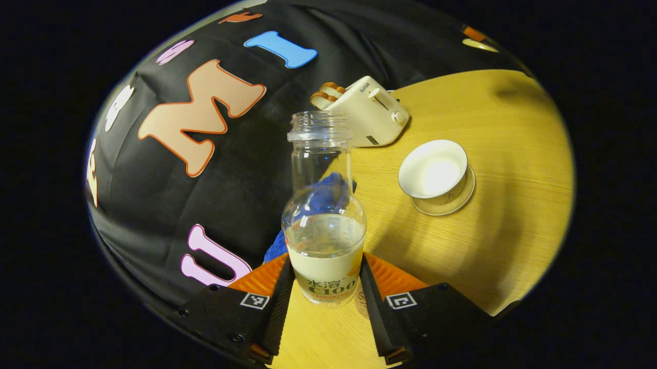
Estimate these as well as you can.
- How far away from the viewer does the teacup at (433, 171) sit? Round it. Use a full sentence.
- The distance between the camera and the teacup at (433, 171) comes out to 6 inches.
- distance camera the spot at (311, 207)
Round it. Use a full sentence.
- Looking through the camera, the spot at (311, 207) is about 4 inches away.
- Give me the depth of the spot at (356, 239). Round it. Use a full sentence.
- The spot at (356, 239) has a depth from the camera of 4 inches.
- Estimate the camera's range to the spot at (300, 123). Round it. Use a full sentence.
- In camera coordinates, the spot at (300, 123) has a depth of 3 inches.
